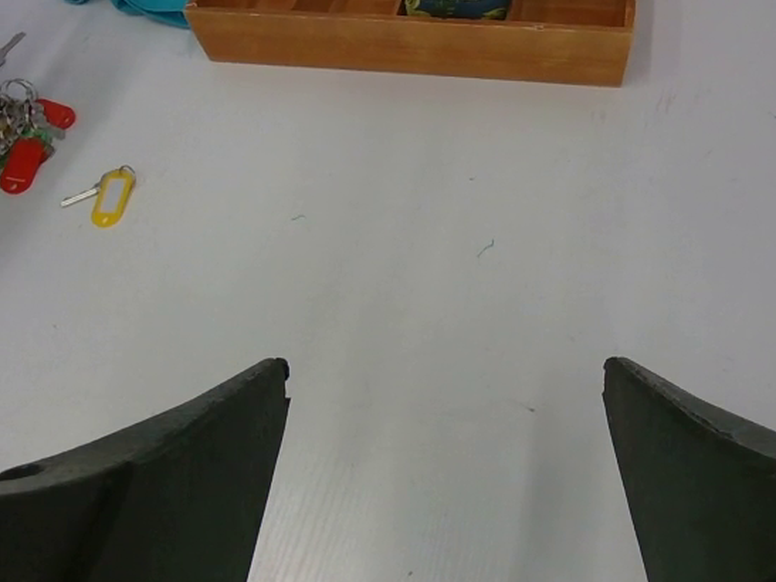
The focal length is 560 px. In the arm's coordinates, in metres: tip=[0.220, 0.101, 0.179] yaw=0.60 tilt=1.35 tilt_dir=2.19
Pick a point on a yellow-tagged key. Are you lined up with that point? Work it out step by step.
Yellow-tagged key: at (117, 183)
Going straight down, the gripper lands at: (477, 475)
Error right in the image ≈ -0.268 m
Error up in the image ≈ 0.217 m
Image right, in the arm's axes = (cos(yaw), sin(yaw)) = (cos(0.60), sin(0.60)) = (0.825, 0.565)
Image up, in the arm's axes = (-sin(yaw), cos(yaw)) = (-0.565, 0.825)
Move = error right × image right + error up × image up = -0.268 × (0.825, 0.565) + 0.217 × (-0.565, 0.825) = (-0.344, 0.028) m
Goal = tip + move = (0.220, 0.101) + (-0.344, 0.028) = (-0.124, 0.129) m
Distance to move = √((-0.344)² + 0.028²) = 0.345 m
Lined up (within 0.02 m)? 0.345 ≥ 0.02, so no
